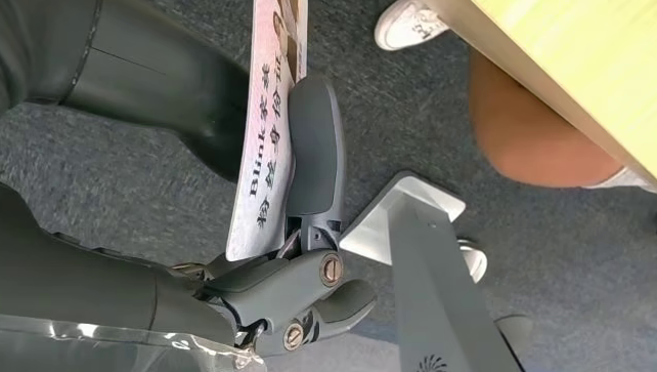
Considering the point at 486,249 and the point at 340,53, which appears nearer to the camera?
the point at 340,53

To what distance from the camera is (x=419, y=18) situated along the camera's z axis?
0.934m

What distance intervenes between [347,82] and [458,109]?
332mm

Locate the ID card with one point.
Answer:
(270,137)

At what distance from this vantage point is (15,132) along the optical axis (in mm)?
911

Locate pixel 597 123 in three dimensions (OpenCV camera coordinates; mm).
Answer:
(165, -39, 286)

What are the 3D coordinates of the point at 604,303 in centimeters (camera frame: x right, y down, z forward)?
(125.5, 53.9, 212.9)

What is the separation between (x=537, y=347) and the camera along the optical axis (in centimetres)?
224.7

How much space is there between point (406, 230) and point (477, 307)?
260 millimetres

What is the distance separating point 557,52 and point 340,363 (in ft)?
6.014

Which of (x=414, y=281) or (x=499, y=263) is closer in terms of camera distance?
(x=414, y=281)

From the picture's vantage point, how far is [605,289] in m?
2.046

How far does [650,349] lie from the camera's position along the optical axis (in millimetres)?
2605

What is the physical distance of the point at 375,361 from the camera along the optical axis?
6.360 feet

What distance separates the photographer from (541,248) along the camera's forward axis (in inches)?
67.47

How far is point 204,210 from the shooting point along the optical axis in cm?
118.2

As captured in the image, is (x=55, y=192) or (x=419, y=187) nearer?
(x=55, y=192)

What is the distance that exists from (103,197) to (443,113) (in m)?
0.906
